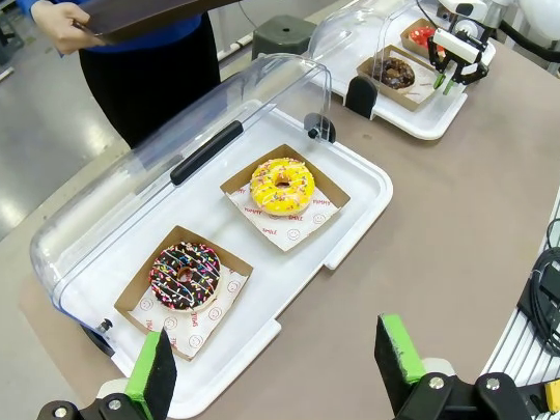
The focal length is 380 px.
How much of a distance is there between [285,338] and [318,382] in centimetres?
7.0

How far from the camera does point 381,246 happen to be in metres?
0.523

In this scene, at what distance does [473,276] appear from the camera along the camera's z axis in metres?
0.495

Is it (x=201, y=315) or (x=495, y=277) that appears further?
(x=495, y=277)

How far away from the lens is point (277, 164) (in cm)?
55.4

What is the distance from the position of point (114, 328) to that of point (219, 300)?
0.144m

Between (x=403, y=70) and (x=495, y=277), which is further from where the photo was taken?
(x=403, y=70)

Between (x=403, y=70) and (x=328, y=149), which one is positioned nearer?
(x=328, y=149)

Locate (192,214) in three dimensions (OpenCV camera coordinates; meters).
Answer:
(-0.129, 0.006, 0.545)

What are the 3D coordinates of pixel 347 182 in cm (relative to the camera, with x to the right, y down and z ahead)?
(10.5, -4.3, 57.2)

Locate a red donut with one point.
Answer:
[420,35]

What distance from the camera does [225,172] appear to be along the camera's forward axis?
58.5cm

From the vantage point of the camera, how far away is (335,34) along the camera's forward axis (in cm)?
59.0

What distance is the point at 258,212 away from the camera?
54.4 cm

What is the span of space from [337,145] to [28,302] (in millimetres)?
548

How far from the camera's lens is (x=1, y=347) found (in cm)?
122.2

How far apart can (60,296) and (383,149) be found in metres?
0.526

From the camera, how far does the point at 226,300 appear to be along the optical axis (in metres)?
0.461
